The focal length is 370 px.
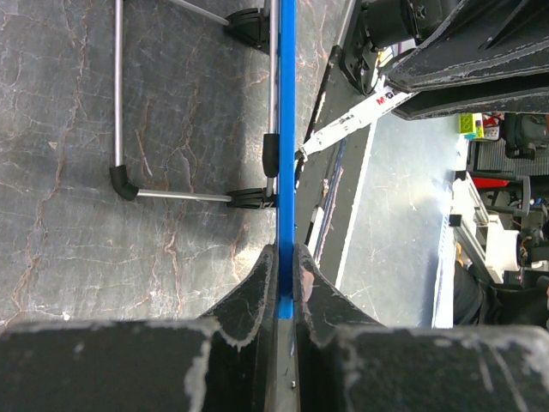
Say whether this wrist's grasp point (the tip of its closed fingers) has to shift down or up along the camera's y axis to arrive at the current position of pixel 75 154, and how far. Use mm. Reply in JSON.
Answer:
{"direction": "up", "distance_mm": 51}

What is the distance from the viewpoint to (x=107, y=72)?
0.255m

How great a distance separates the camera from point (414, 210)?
25.73 inches

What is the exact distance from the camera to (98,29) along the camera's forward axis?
251 millimetres

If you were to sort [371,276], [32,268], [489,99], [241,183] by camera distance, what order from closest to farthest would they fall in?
[489,99] → [32,268] → [241,183] → [371,276]

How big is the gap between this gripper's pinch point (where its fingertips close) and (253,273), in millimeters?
37

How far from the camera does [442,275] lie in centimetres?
73.5

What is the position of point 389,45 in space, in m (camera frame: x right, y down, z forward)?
(0.162, -0.226, 0.515)

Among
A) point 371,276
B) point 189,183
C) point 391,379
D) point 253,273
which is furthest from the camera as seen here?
point 371,276

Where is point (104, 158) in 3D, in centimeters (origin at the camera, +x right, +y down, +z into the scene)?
(-11.4, -3.2, 25.3)

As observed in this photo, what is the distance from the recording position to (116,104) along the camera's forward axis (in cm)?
25.9

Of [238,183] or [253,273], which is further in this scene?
[238,183]

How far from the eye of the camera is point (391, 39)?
49.5 cm

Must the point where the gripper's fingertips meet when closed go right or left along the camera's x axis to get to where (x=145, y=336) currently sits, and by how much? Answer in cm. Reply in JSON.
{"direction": "left", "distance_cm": 1.7}

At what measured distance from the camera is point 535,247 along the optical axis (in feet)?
3.145

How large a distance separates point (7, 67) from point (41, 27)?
0.111 ft

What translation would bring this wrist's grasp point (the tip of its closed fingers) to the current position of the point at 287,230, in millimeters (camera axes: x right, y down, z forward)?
(1, -10, -9)

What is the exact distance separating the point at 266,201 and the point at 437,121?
0.565 meters

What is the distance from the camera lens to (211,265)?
317 mm

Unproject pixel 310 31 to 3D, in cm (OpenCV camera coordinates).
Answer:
(4.2, -20.4, 43.1)

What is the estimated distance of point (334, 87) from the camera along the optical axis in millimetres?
467

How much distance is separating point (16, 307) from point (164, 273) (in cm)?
9.4

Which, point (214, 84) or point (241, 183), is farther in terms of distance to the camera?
point (241, 183)

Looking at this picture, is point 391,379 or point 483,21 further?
point 483,21

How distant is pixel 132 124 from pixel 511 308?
3.644ft

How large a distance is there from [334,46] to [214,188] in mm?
272

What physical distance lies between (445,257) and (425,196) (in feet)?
0.509
